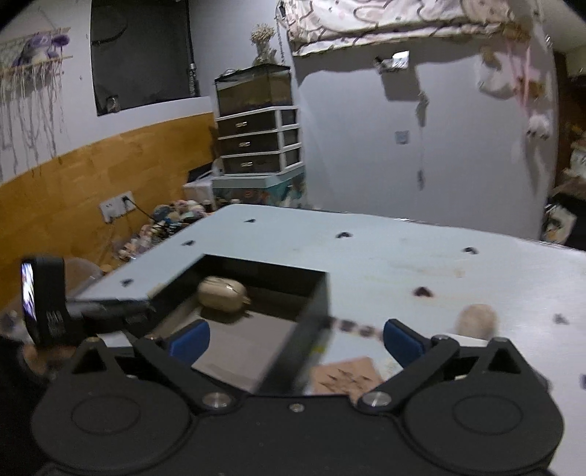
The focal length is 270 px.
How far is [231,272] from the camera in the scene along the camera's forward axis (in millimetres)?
388

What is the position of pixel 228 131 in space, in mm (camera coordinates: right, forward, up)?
(-315, 1104, 548)

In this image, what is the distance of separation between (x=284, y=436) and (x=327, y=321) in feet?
0.970

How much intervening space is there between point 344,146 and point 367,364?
3.482 ft

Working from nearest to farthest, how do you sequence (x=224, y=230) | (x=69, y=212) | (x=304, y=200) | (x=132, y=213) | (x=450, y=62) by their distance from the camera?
(x=224, y=230) < (x=450, y=62) < (x=69, y=212) < (x=132, y=213) < (x=304, y=200)

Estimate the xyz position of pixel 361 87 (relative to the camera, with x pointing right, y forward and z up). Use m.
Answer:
(0.256, 0.947, 0.687)

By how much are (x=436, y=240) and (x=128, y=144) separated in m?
1.235

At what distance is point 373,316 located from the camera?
0.337 meters

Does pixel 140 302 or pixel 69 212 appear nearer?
pixel 140 302

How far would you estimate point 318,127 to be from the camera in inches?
44.82

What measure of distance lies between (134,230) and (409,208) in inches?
48.67

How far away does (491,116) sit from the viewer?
73.2cm

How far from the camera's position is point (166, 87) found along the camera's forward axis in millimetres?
1122

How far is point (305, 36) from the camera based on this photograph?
2.890 ft

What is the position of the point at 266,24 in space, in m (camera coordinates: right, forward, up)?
(-0.143, 0.884, 1.023)

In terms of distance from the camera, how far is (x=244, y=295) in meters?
0.363

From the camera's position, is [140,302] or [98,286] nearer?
[140,302]

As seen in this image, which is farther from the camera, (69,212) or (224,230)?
(69,212)

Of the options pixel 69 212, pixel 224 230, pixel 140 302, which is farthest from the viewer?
pixel 69 212

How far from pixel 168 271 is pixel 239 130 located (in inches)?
32.12

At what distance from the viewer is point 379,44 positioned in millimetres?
803

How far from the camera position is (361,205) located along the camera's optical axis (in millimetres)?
1211

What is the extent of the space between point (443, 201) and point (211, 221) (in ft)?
2.951
